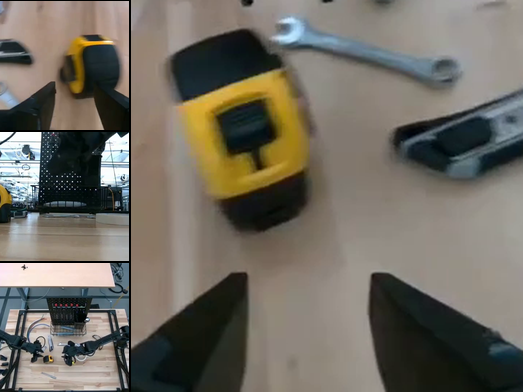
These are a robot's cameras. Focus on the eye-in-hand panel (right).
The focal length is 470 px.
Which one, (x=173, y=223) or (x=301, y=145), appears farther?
(x=173, y=223)

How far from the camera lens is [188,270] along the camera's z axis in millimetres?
234

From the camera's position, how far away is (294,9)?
32.4 centimetres

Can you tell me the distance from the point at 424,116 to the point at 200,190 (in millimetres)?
132

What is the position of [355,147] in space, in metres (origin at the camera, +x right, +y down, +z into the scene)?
(0.015, -0.027, 0.264)

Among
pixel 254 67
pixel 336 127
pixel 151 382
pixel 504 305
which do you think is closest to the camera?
pixel 151 382

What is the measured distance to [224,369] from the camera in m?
0.07

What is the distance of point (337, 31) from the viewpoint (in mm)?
310

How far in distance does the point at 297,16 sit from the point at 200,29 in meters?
0.07

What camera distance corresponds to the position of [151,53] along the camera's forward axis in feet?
1.03

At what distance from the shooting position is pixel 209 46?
20.4 centimetres

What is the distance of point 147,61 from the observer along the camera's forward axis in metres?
0.31

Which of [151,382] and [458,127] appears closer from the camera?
[151,382]

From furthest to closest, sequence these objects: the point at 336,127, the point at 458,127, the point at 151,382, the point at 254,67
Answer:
the point at 336,127
the point at 458,127
the point at 254,67
the point at 151,382

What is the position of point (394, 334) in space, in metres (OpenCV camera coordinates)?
(0.013, 0.026, 0.091)

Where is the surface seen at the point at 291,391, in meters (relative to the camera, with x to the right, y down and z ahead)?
(-0.016, 0.086, 0.203)

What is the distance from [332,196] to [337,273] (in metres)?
0.04

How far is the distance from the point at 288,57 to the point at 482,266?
0.17 m

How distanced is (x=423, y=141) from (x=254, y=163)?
9.0 centimetres

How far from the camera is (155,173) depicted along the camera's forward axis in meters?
0.27

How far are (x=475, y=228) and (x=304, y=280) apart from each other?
8.6 centimetres

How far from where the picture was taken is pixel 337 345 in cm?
21.2

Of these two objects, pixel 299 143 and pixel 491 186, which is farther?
pixel 491 186
